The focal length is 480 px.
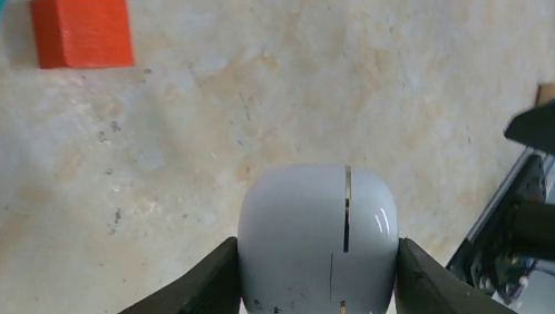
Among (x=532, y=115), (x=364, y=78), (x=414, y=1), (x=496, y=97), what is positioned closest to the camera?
(x=532, y=115)

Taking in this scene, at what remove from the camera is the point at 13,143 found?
18.5 cm

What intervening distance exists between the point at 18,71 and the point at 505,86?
1.459 ft

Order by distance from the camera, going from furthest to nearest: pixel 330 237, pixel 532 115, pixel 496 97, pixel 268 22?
pixel 496 97 > pixel 268 22 > pixel 532 115 > pixel 330 237

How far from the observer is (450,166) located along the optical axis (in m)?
0.418

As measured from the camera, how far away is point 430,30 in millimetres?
375

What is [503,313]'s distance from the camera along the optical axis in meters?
0.084

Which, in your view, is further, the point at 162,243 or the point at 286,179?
the point at 162,243

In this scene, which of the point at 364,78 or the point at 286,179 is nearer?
the point at 286,179

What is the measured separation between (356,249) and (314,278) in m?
0.013

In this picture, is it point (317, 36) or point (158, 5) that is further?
point (317, 36)

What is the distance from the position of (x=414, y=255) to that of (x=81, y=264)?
14.3 centimetres

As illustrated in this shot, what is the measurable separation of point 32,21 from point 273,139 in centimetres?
12.8

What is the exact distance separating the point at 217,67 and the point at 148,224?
3.26 inches

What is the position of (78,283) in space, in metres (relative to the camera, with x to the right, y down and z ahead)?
(-0.082, 0.053, 0.204)

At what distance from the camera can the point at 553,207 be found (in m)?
0.465

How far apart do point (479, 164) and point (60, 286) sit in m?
0.387

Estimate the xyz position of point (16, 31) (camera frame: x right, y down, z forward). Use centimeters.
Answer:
(-9.4, -4.5, 18.4)

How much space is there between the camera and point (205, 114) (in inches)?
9.48

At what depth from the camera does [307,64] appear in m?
0.286

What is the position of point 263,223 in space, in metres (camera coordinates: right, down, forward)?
(-0.003, 0.017, 0.124)

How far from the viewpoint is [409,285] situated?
0.378 ft

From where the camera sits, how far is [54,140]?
19.5 cm
